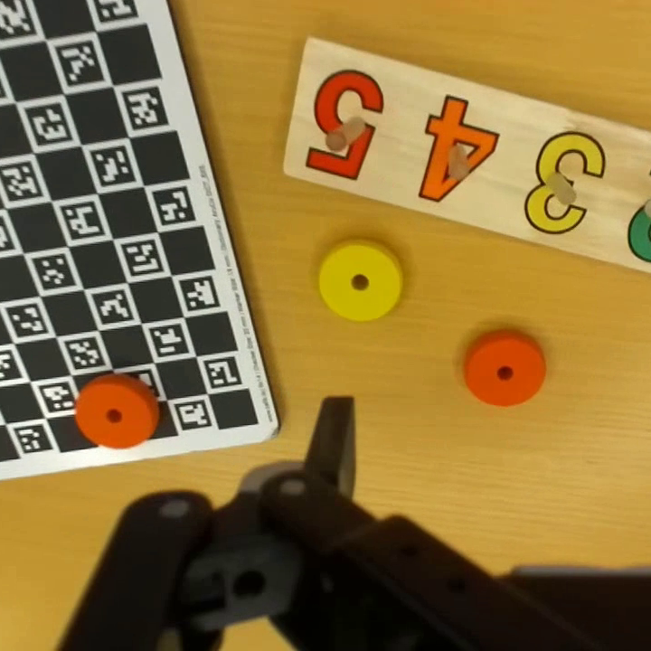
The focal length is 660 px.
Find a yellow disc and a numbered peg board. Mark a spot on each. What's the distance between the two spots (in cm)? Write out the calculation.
Yellow disc: at (360, 274), depth ≈ 29.3 cm
Numbered peg board: at (429, 111), depth ≈ 25.8 cm
Offset across the image ≈ 6.7 cm
Depth offset = 29.3 − 25.8 = 3.5 cm
Straight-line distance = √(offset across the image² + depth offset²) = √(6.7² + 3.5²) = 7.6 cm
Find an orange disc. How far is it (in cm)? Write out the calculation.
Position in the image: (504, 369)
Opposite edges: (464, 368), (545, 368)
Span in the image = 545 − 464 = 81 px
Physical span ≈ 3.7 cm
Depth = focal length × physical span / span in the image = 660 × 3.7 / 81 = 30.1 cm
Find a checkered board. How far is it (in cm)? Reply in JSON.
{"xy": [34, 269], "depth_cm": 29.0}
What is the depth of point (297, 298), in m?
0.305
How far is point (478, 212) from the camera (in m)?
0.273
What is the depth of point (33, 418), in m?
0.319
